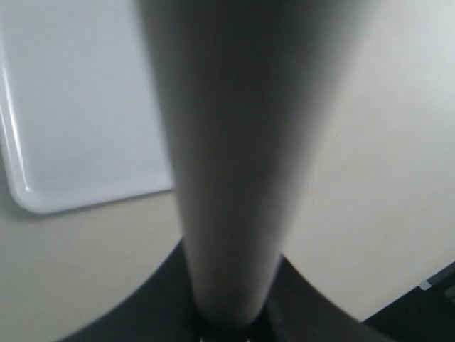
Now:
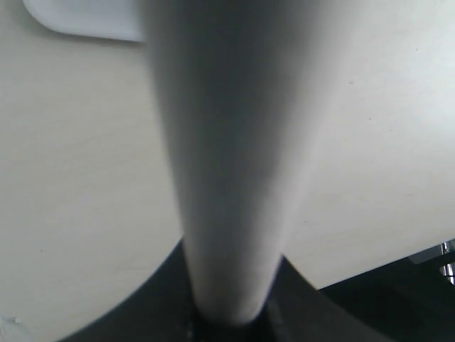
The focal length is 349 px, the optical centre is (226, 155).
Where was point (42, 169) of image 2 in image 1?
[48, 323]
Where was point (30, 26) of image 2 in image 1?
[16, 217]
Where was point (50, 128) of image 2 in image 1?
[47, 289]
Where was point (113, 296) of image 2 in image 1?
out of view
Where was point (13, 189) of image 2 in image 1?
out of view
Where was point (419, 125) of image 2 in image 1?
[353, 194]
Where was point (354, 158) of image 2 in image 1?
[303, 239]
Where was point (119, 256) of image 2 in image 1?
out of view
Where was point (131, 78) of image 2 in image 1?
[101, 231]
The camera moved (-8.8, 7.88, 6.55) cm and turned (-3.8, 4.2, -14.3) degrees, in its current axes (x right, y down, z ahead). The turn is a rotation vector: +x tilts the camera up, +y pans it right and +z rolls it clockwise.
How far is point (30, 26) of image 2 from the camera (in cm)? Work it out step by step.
In image 1: (16, 217)
Lens distortion: small
Without the rotation = (16, 217) rotated by (3.8, -4.2, 14.3) degrees = (-26, 137)
Disparity in y = 137 - 26 = 111 px
Pixels from centre = 137 - 155 = -18 px
Depth = (focal length * move down - pixels from centre * move ahead) / disparity = (349 * 7.88 - (-18) * 6.55) / 111 = (2750.12 - (-117.9)) / 111 = 2868.02 / 111 = 25.8 cm
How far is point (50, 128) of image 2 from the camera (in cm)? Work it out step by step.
In image 1: (47, 289)
Lens distortion: small
Without the rotation = (47, 289) rotated by (3.8, -4.2, 14.3) degrees = (-9, 216)
Disparity in y = 216 - 128 = 88 px
Pixels from centre = 216 - 155 = 61 px
Depth = (focal length * move down - pixels from centre * move ahead) / disparity = (349 * 7.88 - 61 * 6.55) / 88 = (2750.12 - 399.55) / 88 = 2350.57 / 88 = 26.7 cm
